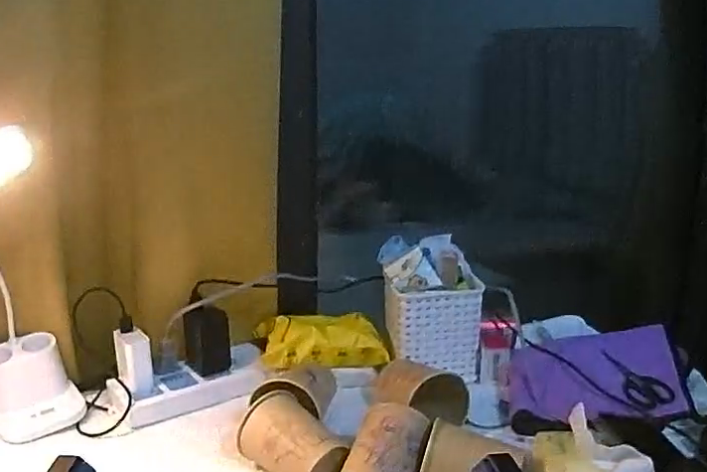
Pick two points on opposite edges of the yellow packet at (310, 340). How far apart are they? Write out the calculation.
Real size ≈ 12.9 cm
Opposite edges: (267, 342), (381, 339)
Size in pixels = √((381 − 267)² + (342 − 339)²) = 114 px
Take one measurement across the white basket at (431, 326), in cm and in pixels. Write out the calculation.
Real size ≈ 10.3 cm
Opposite edges: (387, 329), (479, 329)
Size in pixels = 479 − 387 = 92 px
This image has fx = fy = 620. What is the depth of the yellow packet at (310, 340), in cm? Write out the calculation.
Distance = focal length × real size ÷ size in pixels = 620 × 12.9 ÷ 114 = 70.2 cm
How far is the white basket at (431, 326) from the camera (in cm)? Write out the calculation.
Distance = focal length × real size ÷ size in pixels = 620 × 10.3 ÷ 92 = 69.4 cm
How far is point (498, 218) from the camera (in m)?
1.07
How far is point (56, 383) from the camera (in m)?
0.64
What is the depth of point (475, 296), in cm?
65.0
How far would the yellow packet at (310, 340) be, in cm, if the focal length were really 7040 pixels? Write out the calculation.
Distance = focal length × real size ÷ size in pixels = 7040 × 12.9 ÷ 114 = 796.6 cm
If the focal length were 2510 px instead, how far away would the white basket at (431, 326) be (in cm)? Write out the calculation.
Distance = focal length × real size ÷ size in pixels = 2510 × 10.3 ÷ 92 = 281.0 cm
